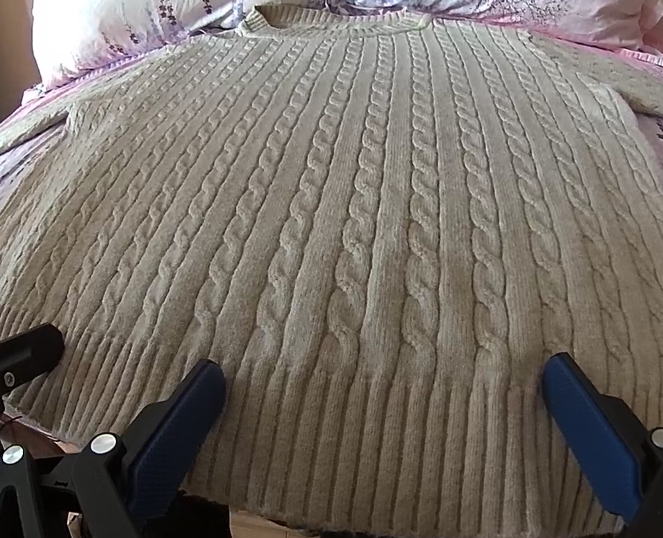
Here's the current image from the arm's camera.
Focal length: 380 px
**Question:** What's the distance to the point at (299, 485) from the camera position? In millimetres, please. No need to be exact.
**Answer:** 94 mm.

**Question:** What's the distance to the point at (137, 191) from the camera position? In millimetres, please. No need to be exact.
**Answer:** 187 mm.

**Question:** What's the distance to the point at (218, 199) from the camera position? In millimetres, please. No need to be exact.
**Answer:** 171 mm.

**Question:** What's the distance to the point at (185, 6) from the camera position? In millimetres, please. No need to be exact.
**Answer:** 375 mm.

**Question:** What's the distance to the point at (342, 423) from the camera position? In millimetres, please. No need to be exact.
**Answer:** 105 mm.

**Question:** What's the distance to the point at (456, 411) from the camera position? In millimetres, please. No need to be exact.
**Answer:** 101 mm.

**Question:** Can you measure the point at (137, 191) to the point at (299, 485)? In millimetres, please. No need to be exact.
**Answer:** 167 mm.

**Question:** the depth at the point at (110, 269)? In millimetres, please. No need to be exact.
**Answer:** 151 mm.

